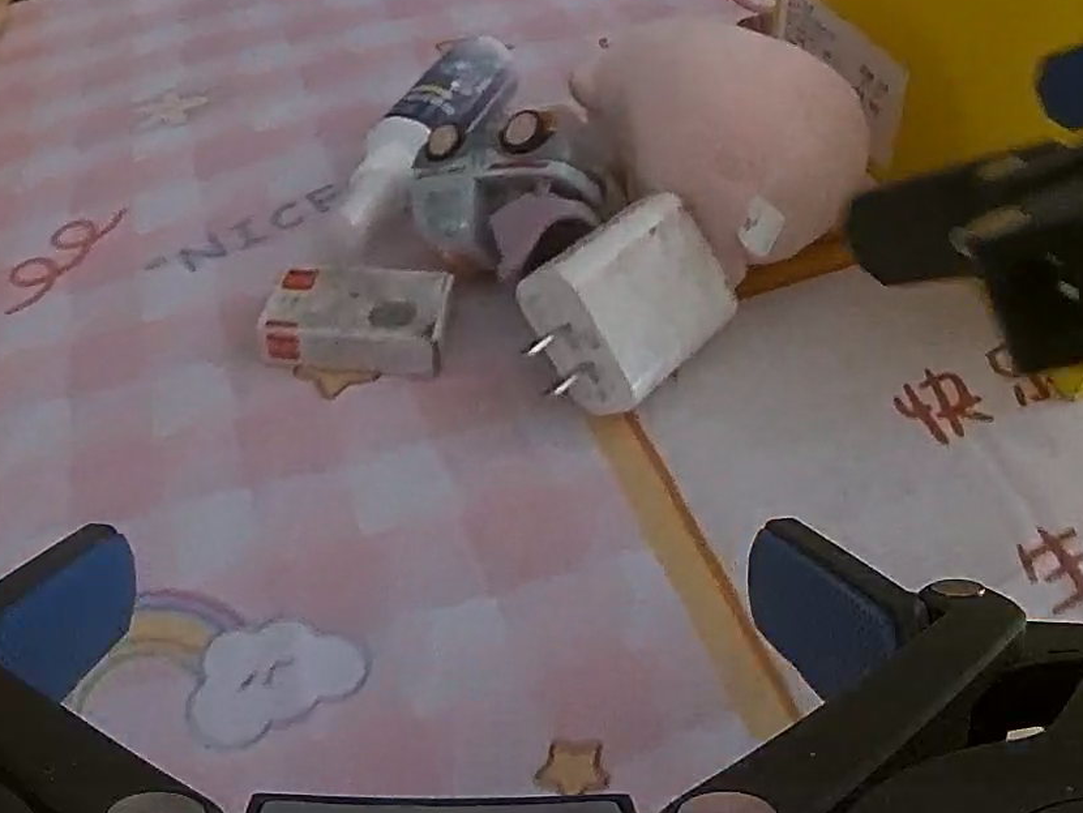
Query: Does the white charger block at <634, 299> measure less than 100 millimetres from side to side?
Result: Yep.
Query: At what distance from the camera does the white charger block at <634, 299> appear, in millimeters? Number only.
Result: 259
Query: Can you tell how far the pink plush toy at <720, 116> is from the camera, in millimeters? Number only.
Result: 270
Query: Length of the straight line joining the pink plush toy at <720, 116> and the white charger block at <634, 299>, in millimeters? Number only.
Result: 61
